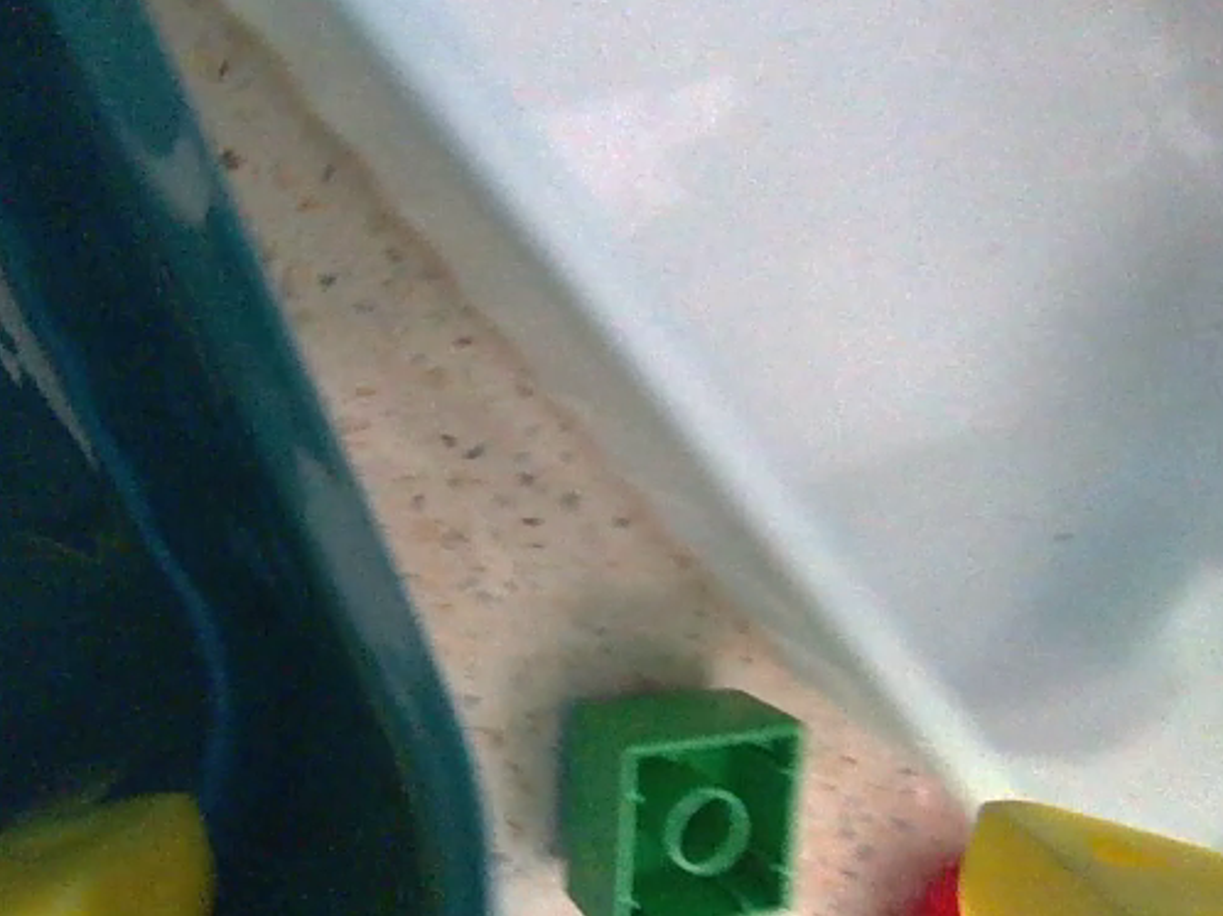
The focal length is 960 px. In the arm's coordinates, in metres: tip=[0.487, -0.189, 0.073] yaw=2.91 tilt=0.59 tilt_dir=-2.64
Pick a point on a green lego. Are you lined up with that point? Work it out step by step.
Green lego: pixel (683, 814)
Where the gripper would land: (420, 692)
Error right in the picture ≈ 0.035 m
Error up in the picture ≈ -0.018 m
Picture right, in the arm's axes = (cos(yaw), sin(yaw)) = (cos(2.91), sin(2.91)) = (-0.973, 0.230)
Picture up, in the arm's axes = (-sin(yaw), cos(yaw)) = (-0.230, -0.973)
Move = error right × picture right + error up × picture up = 0.035 × (-0.973, 0.230) + (-0.018) × (-0.230, -0.973) = (-0.030, 0.026) m
New position = tip + move = (0.487, -0.189) + (-0.030, 0.026) = (0.457, -0.163) m
Length of the move = √((-0.030)² + 0.026²) = 0.040 m
Lined up (within 0.02 m)? 0.040 ≥ 0.02, so no
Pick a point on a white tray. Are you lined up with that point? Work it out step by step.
White tray: pixel (892, 278)
Where the gripper would land: (420, 692)
Error right in the picture ≈ 0.088 m
Error up in the picture ≈ 0.066 m
Picture right, in the arm's axes = (cos(yaw), sin(yaw)) = (cos(2.91), sin(2.91)) = (-0.973, 0.230)
Picture up, in the arm's axes = (-sin(yaw), cos(yaw)) = (-0.230, -0.973)
Move = error right × picture right + error up × picture up = 0.088 × (-0.973, 0.230) + 0.066 × (-0.230, -0.973) = (-0.101, -0.044) m
New position = tip + move = (0.487, -0.189) + (-0.101, -0.044) = (0.386, -0.233) m
Length of the move = √((-0.101)² + (-0.044)²) = 0.110 m
Lined up (within 0.02 m)? 0.110 ≥ 0.02, so no
